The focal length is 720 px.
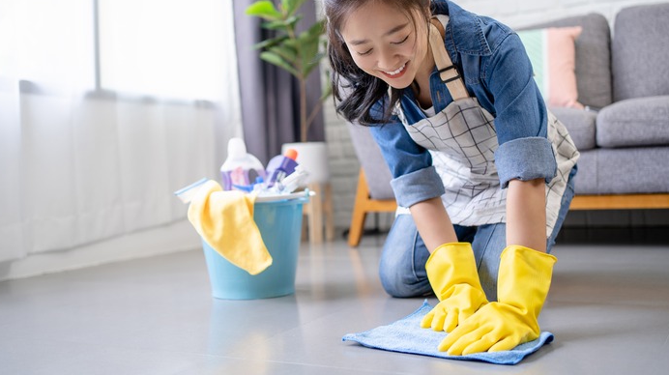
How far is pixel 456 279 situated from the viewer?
49.1 inches

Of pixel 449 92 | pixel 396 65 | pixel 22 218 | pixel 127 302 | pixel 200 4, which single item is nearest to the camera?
pixel 396 65

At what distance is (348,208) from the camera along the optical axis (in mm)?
3540

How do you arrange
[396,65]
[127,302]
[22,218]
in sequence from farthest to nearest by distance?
[22,218], [127,302], [396,65]

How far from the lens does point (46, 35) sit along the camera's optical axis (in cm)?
227

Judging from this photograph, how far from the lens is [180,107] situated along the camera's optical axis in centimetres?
283

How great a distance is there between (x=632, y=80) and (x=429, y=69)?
5.93ft

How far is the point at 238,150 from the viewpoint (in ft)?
5.76

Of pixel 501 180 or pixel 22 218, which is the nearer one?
pixel 501 180

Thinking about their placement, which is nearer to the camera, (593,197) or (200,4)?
(593,197)

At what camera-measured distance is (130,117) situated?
2.59 m

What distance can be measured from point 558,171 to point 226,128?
180 cm

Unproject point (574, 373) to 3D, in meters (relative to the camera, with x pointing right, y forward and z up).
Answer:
(0.31, 0.93, -0.24)

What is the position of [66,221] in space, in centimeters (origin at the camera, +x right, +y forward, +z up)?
(-86, 233, -11)

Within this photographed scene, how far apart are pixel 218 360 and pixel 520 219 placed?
52 cm

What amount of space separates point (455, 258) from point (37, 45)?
1599mm

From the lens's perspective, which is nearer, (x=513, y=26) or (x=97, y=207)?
(x=97, y=207)

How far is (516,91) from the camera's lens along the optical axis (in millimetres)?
1208

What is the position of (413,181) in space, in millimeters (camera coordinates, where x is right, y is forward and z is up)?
(152, 1397, 12)

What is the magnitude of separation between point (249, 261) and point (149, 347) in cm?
37

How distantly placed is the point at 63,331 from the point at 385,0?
871 mm

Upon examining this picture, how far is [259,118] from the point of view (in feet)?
9.93

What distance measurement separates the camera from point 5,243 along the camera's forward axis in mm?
2106
